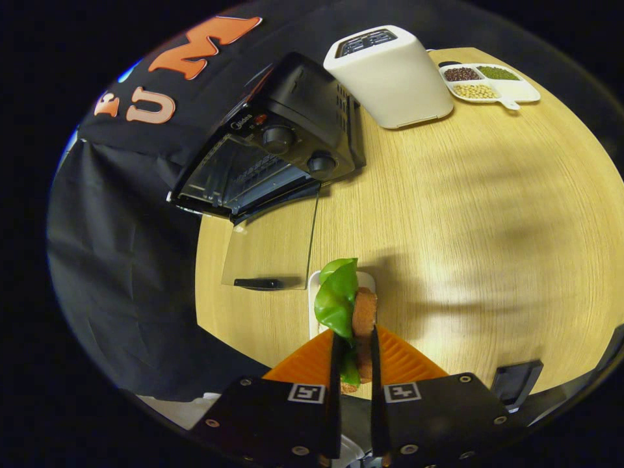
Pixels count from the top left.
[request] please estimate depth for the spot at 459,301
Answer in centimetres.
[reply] approximately 17.3 centimetres
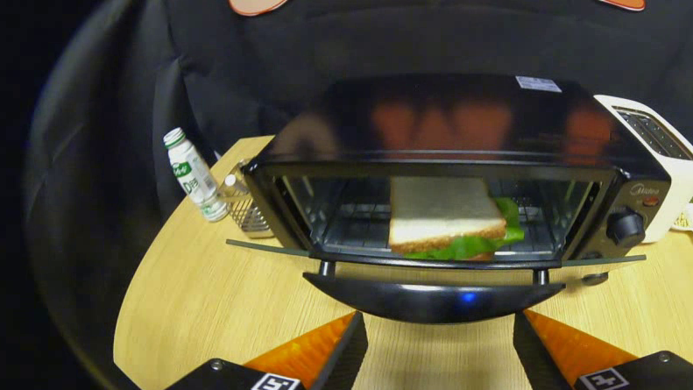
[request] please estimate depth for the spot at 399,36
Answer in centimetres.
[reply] approximately 53.2 centimetres
